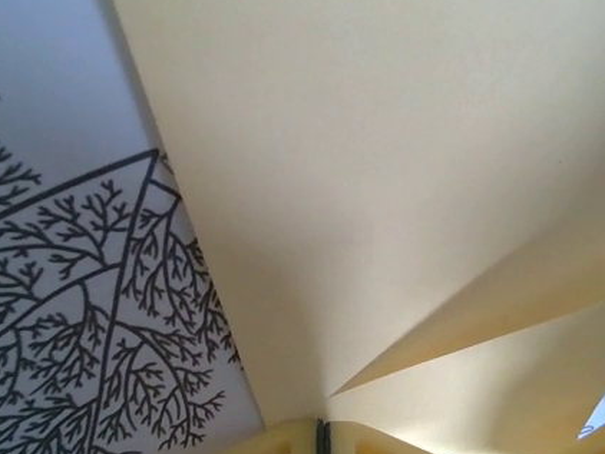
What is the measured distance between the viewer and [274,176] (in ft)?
0.252

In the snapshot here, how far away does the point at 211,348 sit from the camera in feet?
0.261

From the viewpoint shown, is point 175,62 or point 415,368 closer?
point 175,62

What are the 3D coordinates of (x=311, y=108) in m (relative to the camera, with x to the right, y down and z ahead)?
(0.001, -0.016, 0.077)

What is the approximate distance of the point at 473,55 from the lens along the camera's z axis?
88mm

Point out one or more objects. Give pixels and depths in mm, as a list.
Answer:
- paper (422, 131): 87 mm

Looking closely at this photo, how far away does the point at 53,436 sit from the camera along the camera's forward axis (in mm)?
72

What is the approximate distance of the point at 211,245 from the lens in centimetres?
7.5

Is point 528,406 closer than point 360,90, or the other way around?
point 360,90

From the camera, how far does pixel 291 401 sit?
0.292 feet

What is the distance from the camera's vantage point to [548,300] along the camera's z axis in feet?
0.373

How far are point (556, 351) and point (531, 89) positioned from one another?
2.31 inches

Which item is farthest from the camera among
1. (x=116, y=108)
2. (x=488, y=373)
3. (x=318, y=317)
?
(x=488, y=373)

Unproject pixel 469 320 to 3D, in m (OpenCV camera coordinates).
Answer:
(0.031, 0.018, 0.104)

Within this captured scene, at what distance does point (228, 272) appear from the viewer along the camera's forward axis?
0.254 ft

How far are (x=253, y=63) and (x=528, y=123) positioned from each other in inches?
2.09

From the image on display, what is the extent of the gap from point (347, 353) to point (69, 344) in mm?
43

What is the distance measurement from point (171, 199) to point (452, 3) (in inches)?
1.99
